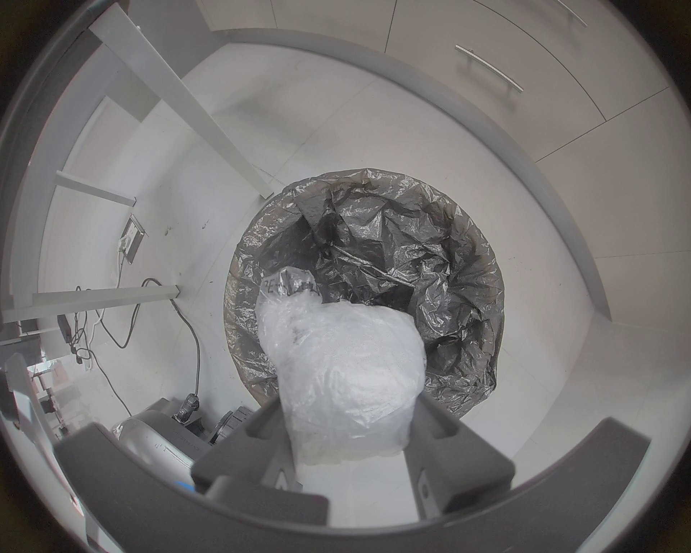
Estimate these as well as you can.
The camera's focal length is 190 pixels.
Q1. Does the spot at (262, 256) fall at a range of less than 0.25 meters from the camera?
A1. yes

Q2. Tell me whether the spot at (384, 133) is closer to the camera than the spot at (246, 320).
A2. no

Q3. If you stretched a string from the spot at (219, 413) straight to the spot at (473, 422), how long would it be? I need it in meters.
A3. 0.716

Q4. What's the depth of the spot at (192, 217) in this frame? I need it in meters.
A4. 0.368

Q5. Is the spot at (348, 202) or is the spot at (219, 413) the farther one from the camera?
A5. spot at (219, 413)

